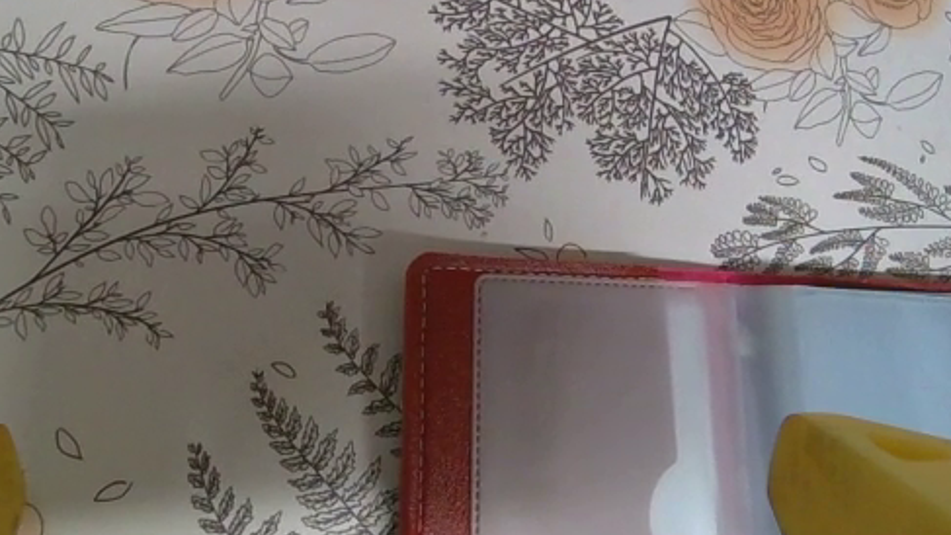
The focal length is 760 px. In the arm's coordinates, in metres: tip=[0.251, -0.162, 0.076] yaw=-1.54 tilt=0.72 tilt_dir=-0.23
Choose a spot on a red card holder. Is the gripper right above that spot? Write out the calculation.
Red card holder: pixel (438, 491)
Spot straight below the gripper: (325, 419)
Offset right in the picture ≈ 0.022 m
Offset up in the picture ≈ -0.015 m
Picture right, in the arm's axes = (cos(yaw), sin(yaw)) = (cos(-1.54), sin(-1.54)) = (0.031, -1.000)
Picture up, in the arm's axes = (-sin(yaw), cos(yaw)) = (1.000, 0.031)
Move = offset right * picture right + offset up * picture up = 0.022 * (0.031, -1.000) + (-0.015) * (1.000, 0.031) = (-0.014, -0.022) m
Goal = tip + move = (0.251, -0.162) + (-0.014, -0.022) = (0.237, -0.184) m
Distance to move = sqrt((-0.014)^2 + (-0.022)^2) = 0.026 m
Lined up (within 0.02 m)? 0.026 >= 0.02, so no
